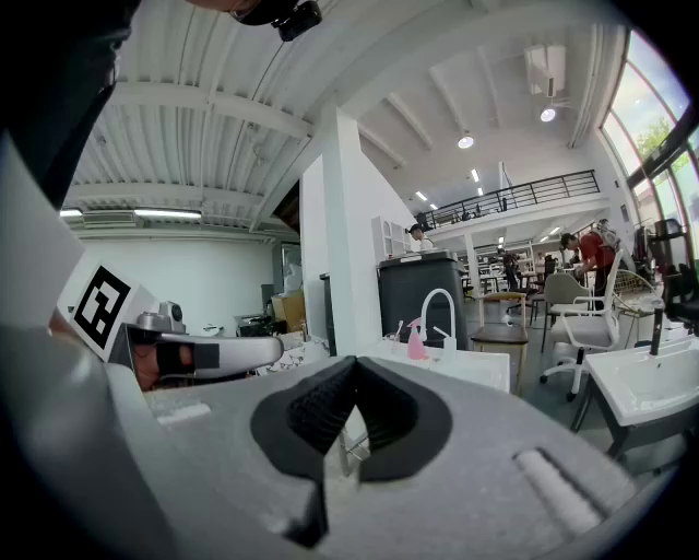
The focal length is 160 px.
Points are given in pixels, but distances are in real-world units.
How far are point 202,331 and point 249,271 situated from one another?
1.840 metres

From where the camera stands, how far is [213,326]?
123.20 inches

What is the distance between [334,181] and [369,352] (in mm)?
1122

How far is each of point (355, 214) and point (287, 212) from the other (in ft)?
7.820

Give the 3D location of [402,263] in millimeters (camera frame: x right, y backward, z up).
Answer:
(319, -1005, 86)

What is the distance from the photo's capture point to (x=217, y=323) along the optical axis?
10.533ft

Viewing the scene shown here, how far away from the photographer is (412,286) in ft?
3.357

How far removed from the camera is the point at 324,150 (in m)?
1.120

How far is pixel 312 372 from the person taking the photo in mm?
77

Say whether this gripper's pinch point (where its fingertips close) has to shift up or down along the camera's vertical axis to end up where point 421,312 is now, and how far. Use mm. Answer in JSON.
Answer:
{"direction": "down", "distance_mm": 170}

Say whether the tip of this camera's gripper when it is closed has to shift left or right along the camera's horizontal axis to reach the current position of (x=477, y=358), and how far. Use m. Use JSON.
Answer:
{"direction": "right", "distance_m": 0.578}

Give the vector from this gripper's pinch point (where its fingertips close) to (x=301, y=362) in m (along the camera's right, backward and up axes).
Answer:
(-0.319, -0.887, -0.511)

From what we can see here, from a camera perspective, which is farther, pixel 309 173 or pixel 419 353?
pixel 309 173

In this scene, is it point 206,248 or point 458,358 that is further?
point 206,248

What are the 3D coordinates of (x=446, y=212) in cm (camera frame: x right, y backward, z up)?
(357.1, -552.0, 242.0)

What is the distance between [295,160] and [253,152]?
0.601 metres

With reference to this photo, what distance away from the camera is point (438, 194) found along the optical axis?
5.616m

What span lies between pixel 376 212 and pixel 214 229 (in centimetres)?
354.5

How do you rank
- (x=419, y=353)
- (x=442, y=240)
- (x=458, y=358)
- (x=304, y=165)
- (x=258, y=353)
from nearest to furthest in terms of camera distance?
(x=258, y=353)
(x=458, y=358)
(x=419, y=353)
(x=304, y=165)
(x=442, y=240)

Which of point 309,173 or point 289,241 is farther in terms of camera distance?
point 289,241

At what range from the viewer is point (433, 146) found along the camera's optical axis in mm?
4522

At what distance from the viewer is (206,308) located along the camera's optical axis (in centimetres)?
308.6

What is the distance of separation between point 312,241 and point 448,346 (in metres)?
1.669

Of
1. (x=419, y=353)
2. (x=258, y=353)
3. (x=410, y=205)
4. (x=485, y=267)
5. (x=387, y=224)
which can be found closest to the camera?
(x=258, y=353)

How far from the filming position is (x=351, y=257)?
959 millimetres

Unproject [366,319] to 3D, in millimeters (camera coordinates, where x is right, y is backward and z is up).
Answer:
(92, -995, -265)

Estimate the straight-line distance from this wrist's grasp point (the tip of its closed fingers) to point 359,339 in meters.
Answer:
0.893
